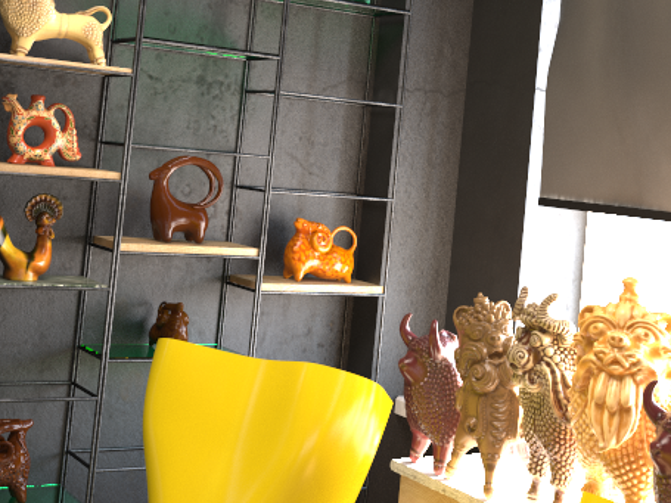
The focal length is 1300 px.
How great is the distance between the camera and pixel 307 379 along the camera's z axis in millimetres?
3321

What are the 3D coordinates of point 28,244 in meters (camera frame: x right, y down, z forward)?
(-0.98, -0.03, 4.36)

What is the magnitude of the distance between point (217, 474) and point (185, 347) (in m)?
0.34

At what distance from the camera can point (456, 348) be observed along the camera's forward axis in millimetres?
3680

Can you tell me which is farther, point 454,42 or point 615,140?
point 454,42

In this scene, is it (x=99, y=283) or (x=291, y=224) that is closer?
(x=99, y=283)

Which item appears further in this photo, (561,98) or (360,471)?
(561,98)

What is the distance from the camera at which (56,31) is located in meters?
4.11

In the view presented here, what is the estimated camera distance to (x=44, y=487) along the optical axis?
14.6ft

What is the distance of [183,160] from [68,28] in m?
0.57

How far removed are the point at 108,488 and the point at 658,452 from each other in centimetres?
225

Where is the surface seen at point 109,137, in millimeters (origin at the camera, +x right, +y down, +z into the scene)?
(-749, -383, 4437)

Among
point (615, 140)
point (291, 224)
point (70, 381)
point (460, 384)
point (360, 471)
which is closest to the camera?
point (360, 471)

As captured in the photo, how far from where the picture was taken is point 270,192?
4439 mm

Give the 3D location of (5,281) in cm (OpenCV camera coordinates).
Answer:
(-99, 8, 413)

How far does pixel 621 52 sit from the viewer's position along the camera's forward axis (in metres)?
4.11

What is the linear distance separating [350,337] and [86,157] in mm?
1212

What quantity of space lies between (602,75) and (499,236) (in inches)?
30.0

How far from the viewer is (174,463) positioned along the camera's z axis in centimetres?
347

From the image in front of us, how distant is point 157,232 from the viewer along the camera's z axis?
14.5 ft

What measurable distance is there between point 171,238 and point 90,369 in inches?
20.4

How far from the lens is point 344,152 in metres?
4.87

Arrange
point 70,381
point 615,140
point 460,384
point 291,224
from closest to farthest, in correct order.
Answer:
point 460,384, point 615,140, point 70,381, point 291,224
